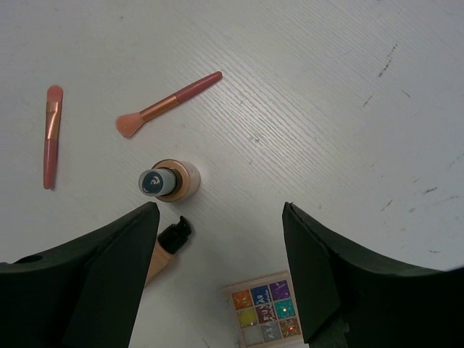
Query: Using screen coordinates where y increases downward, is the dy needed to move a cursor from the multicolour square compact near (265, 308) to the upright beige bottle near (167, 180) positive or negative?
Result: Negative
Query: If the image is turned a quarter turn clockwise, does the multicolour square compact near (265, 308) end up lower or higher than the upright beige bottle near (167, 180)?
Result: Lower
Query: An instruction says 'move ___ from the multicolour square compact near (265, 308) to reach the upright beige bottle near (167, 180)' in the camera's view. Which word would make it wrong, left or right?
Result: Right
